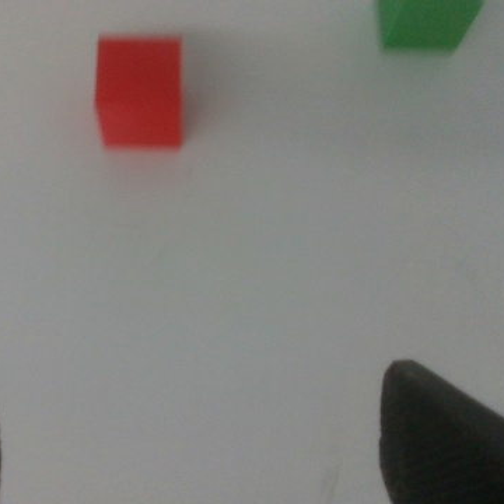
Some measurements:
Depth aside, aligning with the red cube at (139, 62) needs a move of 0.9 in left and 1.5 in up.
The left/right gap between the gripper fingers and the green cube at (422, 23) measures 6.0 in right.
The gripper's remaining advance to be level with the green cube at (422, 23) is 12.8 in.
